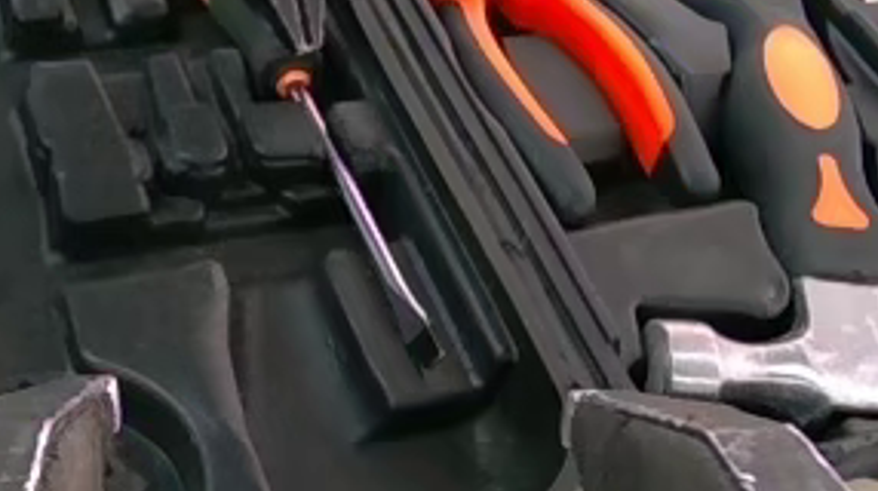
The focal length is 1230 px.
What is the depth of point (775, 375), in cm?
26.4
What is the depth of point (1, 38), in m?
0.325
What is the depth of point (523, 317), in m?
0.259
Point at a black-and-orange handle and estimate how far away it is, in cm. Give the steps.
Location: (790, 133)
Endpoints: (723, 156), (854, 112)
Apparent size = √((854 - 723)² + (156 - 112)²) = 138 px
Physical size ≈ 3.5 cm
Distance = focal length · physical size / apparent size = 1230 · 3.5 / 138 = 31.2 cm
